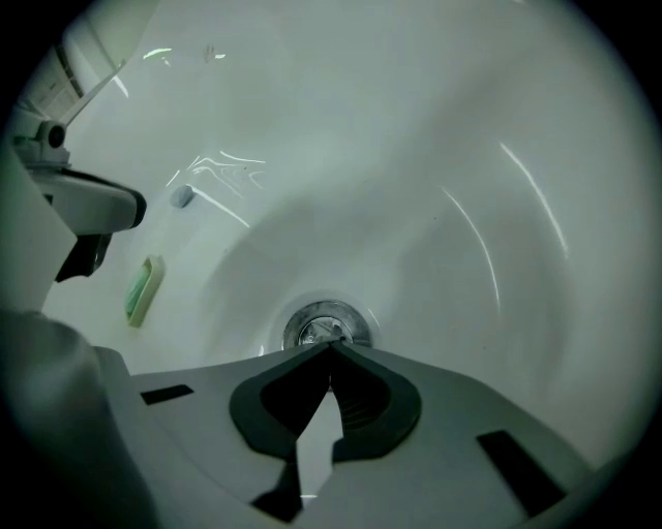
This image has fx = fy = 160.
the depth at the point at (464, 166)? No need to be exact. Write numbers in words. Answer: twenty-two centimetres
